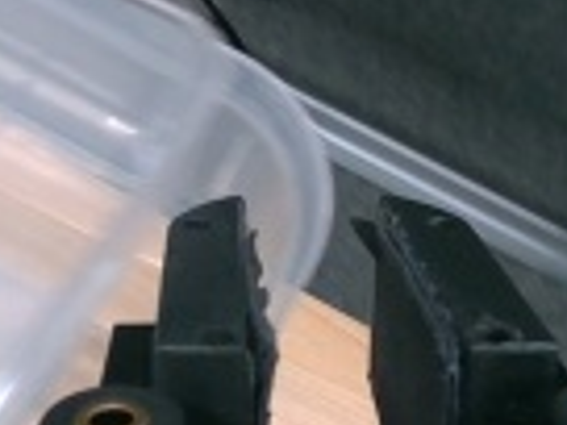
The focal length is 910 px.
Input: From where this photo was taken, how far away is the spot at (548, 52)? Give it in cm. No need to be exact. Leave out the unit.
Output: 145
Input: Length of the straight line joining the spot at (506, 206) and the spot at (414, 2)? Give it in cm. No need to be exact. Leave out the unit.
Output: 39
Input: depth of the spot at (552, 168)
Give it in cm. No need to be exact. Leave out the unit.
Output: 133
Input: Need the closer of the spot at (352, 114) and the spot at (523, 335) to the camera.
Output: spot at (523, 335)
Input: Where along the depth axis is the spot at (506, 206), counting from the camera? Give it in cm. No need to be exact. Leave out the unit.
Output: 124
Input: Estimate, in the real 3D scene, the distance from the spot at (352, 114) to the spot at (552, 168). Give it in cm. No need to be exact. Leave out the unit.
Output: 30
